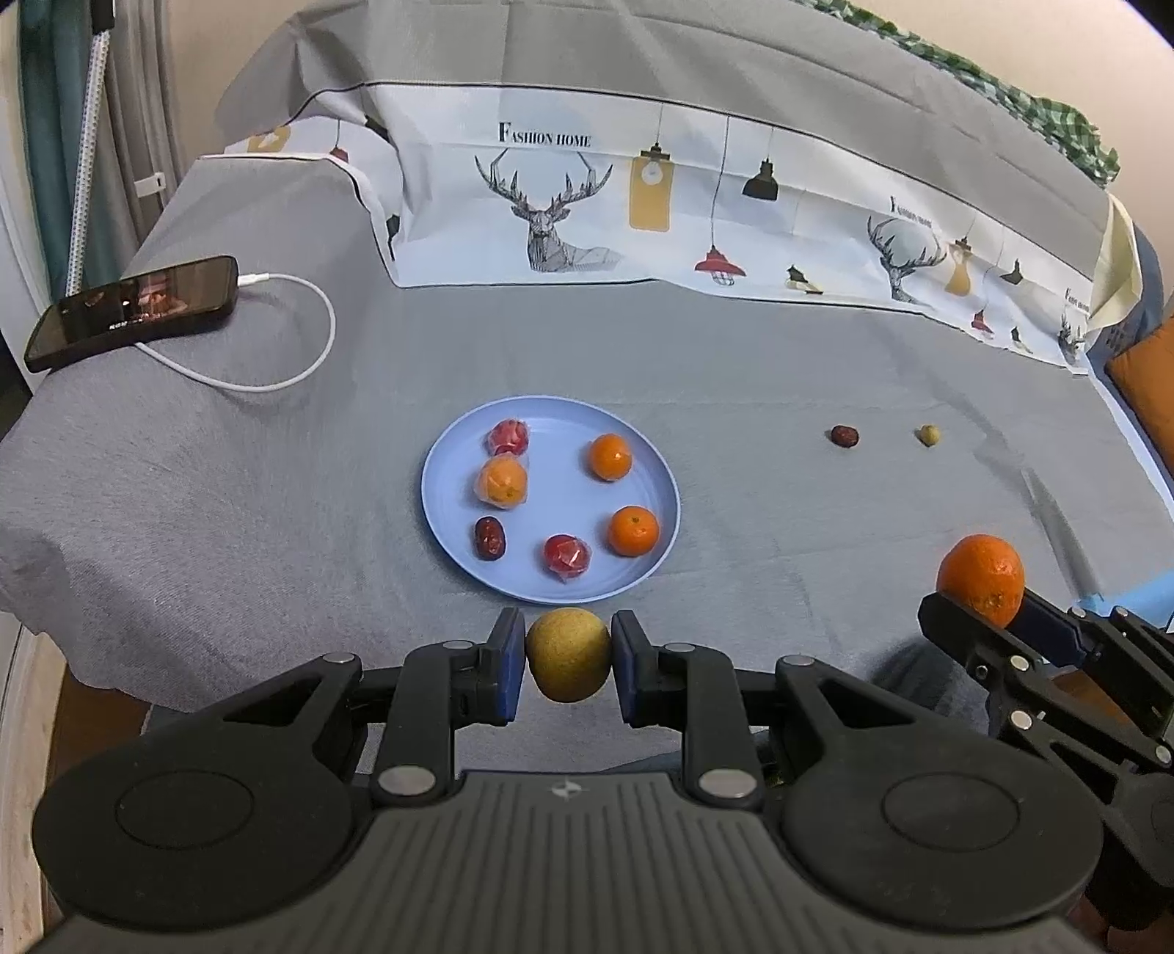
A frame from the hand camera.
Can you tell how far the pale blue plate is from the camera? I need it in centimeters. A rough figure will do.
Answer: 44
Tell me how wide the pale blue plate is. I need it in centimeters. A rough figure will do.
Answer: 20
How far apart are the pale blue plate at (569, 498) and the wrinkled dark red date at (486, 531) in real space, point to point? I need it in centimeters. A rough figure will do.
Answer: 8
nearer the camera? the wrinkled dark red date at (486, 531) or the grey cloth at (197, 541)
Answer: grey cloth
